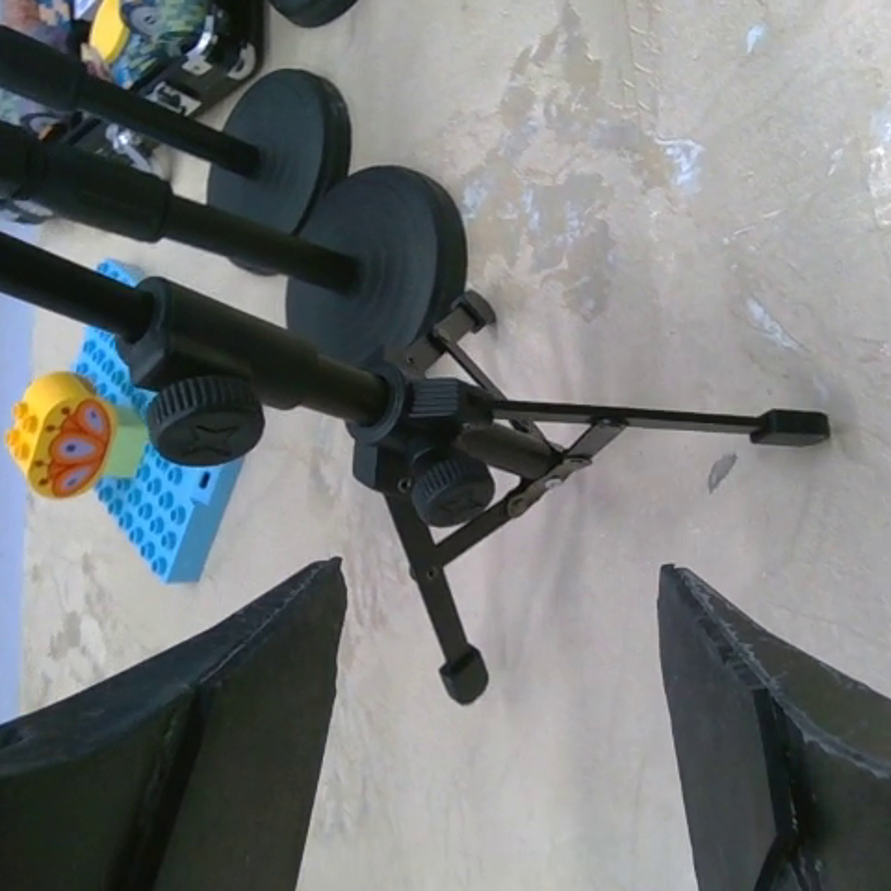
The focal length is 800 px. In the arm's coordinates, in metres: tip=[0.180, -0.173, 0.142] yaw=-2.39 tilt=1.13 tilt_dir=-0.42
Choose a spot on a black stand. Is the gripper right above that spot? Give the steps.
Black stand: pixel (277, 156)
Spot straight below the gripper: (782, 578)
Offset right in the image ≈ -0.247 m
Offset up in the image ≈ 0.213 m
Image right, in the arm's axes = (cos(yaw), sin(yaw)) = (cos(-2.39), sin(-2.39)) = (-0.731, -0.683)
Image up, in the arm's axes = (-sin(yaw), cos(yaw)) = (0.683, -0.731)
Move = offset right × image right + offset up × image up = -0.247 × (-0.731, -0.683) + 0.213 × (0.683, -0.731) = (0.326, 0.013) m
New position = tip + move = (0.180, -0.173) + (0.326, 0.013) = (0.506, -0.160) m
Length of the move = √(0.326² + 0.013²) = 0.326 m
Lined up (within 0.02 m)? 0.326 ≥ 0.02, so no
